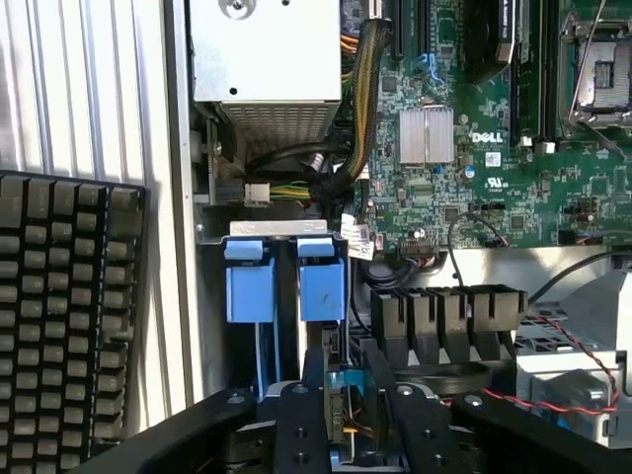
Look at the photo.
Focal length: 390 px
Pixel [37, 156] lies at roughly 12.6 in from the camera.
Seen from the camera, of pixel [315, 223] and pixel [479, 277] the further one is pixel [479, 277].
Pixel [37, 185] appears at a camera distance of 11.4 in.
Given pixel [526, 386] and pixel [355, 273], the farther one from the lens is pixel [355, 273].
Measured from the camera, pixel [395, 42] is 12.0 in away.
